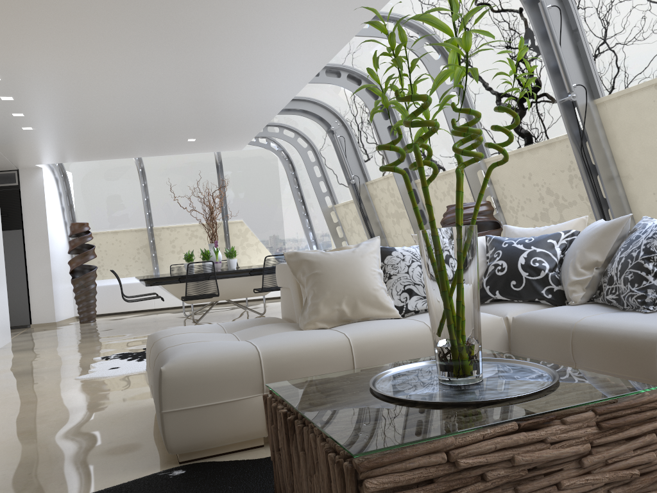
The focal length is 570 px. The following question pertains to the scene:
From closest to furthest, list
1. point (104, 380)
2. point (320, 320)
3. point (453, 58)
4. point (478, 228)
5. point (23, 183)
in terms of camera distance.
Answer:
point (453, 58) < point (320, 320) < point (104, 380) < point (478, 228) < point (23, 183)

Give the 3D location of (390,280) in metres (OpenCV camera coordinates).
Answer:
(0.37, 0.21, 3.40)

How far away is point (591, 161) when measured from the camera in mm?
4707

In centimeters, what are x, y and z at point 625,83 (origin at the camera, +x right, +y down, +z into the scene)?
(228, -125, 437)

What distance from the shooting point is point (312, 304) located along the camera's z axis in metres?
3.22

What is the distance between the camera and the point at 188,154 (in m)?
11.4

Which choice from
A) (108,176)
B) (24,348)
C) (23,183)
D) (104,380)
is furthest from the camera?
(108,176)

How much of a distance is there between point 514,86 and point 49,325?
29.6ft

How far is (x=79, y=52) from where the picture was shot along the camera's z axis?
517 centimetres

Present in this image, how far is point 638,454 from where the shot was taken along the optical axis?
1.59 metres

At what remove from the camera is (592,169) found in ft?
15.4

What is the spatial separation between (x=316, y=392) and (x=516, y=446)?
0.70m

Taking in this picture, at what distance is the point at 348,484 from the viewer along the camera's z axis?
4.39ft

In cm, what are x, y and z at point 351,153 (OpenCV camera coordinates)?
(36, -145, 891)

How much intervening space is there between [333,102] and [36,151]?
481 cm

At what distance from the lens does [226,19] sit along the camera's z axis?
4.75 m

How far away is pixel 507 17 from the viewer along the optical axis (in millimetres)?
5134

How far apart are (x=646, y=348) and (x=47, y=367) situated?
533cm

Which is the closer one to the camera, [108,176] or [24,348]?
[24,348]

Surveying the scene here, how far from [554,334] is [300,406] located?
1.56 m

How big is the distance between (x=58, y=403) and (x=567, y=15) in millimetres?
4872

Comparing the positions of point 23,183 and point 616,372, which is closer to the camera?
point 616,372

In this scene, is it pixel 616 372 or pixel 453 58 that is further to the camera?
pixel 616 372
